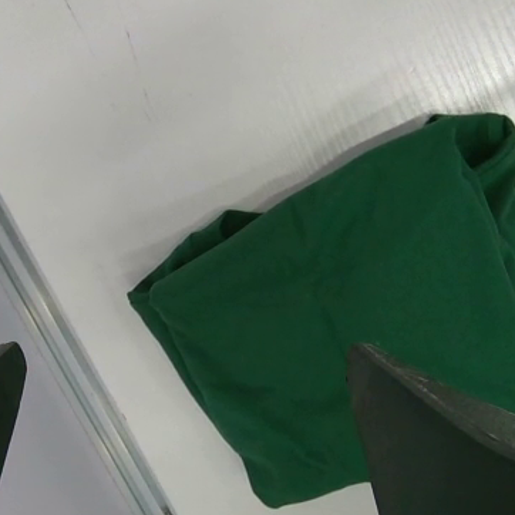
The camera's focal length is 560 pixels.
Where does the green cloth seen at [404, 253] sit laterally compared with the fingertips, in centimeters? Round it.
Right by 13 centimeters
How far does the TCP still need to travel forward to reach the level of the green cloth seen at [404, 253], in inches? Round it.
Approximately 6 inches
